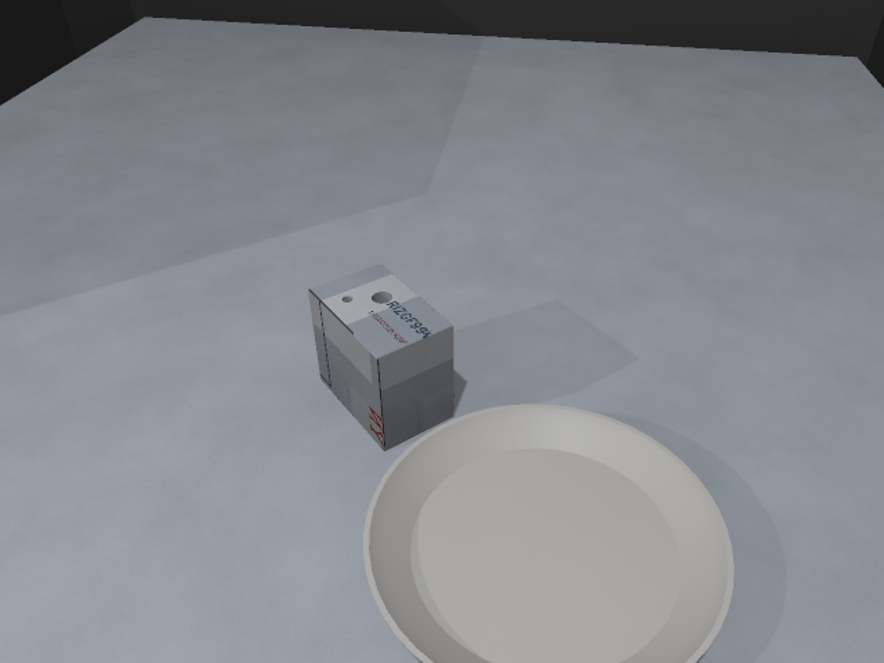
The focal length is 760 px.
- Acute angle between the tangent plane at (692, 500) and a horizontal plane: 37°
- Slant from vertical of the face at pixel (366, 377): 0°
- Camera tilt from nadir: 52°
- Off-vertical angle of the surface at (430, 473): 57°
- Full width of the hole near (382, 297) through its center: 0.4 in
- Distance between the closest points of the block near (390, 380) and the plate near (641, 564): 0.5 in
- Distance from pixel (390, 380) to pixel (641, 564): 4.9 in
